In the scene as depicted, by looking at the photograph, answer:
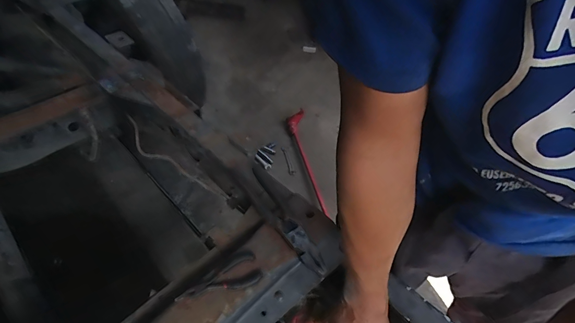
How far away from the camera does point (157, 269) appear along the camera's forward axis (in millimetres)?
895

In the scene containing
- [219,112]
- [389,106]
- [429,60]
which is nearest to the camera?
[429,60]

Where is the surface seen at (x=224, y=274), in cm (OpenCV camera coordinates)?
(-9.1, 16.3, 48.1)

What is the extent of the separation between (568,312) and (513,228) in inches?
5.72

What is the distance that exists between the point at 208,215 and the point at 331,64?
108.5 cm

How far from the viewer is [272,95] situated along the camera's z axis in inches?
70.21

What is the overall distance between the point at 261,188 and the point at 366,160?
0.990 feet

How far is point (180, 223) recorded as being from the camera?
1.01 metres

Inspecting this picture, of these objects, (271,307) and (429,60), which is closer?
(429,60)

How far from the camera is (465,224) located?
43.7 centimetres

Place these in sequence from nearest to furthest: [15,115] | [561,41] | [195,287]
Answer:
[561,41] < [195,287] < [15,115]

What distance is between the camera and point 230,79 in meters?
1.81

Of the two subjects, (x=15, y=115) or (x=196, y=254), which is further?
(x=196, y=254)

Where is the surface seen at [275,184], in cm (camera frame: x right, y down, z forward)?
(-2.3, 4.2, 61.8)

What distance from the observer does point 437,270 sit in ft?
1.79

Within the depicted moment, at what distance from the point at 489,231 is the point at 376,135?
246mm

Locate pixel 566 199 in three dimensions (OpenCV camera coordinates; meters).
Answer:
(0.225, 0.030, 0.268)

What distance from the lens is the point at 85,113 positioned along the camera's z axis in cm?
72.9

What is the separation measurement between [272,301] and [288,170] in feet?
3.12

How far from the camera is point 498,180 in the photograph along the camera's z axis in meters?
0.32

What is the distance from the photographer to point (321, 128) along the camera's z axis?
152.3 centimetres

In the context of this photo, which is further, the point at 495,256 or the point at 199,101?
the point at 199,101

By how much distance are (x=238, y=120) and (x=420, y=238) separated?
1.27 metres
